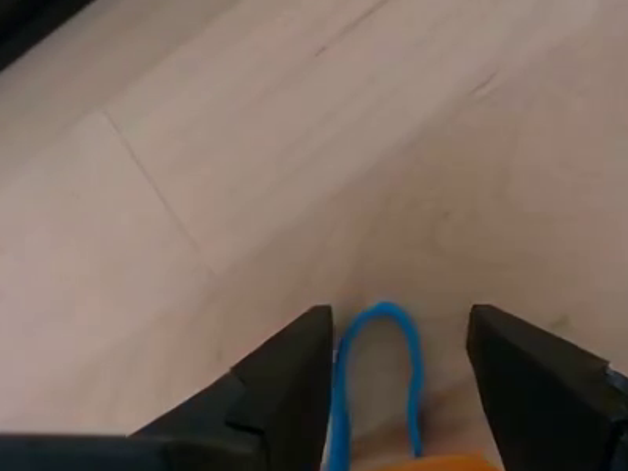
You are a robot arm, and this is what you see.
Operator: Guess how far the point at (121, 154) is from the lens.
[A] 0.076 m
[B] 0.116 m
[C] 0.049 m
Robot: B
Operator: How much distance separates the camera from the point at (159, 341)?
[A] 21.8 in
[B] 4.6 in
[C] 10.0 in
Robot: B
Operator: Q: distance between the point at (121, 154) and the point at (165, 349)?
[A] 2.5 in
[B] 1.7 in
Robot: B
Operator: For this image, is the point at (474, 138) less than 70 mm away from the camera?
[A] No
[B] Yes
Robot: A
